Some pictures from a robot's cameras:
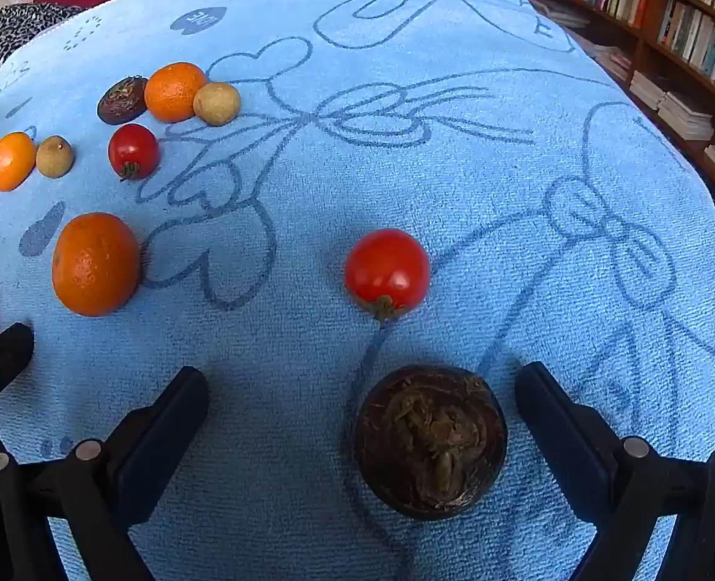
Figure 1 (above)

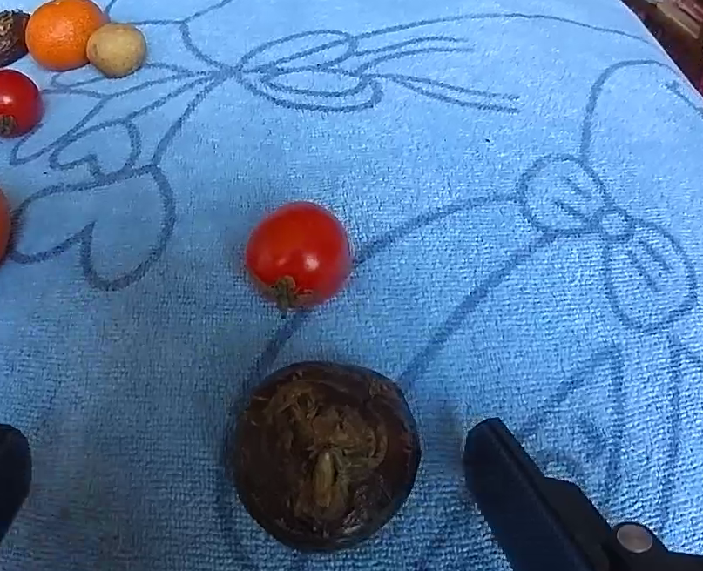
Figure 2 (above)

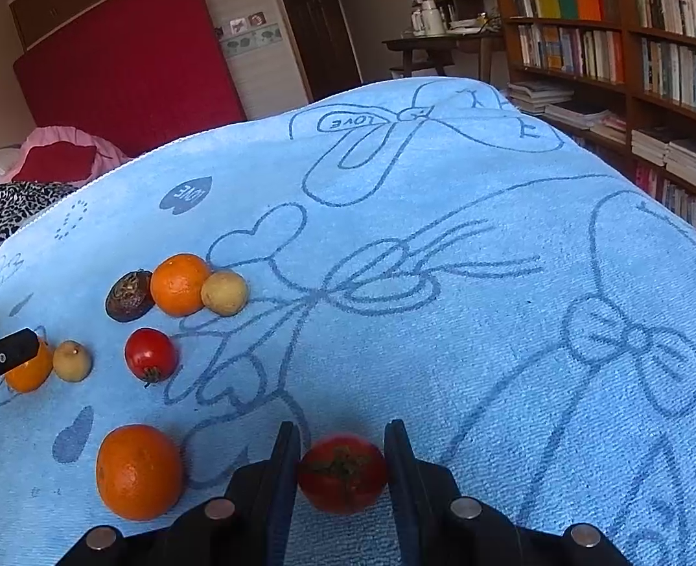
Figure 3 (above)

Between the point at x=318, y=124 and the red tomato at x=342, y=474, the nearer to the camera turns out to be the red tomato at x=342, y=474.
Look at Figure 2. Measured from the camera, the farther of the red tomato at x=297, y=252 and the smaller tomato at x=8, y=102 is the smaller tomato.
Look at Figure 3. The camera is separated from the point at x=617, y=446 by 0.108 m.
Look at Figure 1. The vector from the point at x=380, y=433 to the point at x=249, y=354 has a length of 0.052 m.
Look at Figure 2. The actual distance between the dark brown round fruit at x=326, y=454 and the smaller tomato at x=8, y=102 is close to 0.179 m.
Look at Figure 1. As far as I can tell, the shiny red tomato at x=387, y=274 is 0.108 m from the camera.
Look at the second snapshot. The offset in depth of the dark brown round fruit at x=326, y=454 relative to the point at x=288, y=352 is -0.041 m.
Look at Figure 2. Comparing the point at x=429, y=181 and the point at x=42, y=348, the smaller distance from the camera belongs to the point at x=42, y=348.
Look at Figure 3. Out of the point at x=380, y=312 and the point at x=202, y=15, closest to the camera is the point at x=380, y=312.
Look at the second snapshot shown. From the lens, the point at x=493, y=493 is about 0.100 m away.
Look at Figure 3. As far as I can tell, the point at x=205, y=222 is 0.317 m from the camera.
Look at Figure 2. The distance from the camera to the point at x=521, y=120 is 0.197 m.
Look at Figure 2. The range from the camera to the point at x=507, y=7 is 0.255 m.
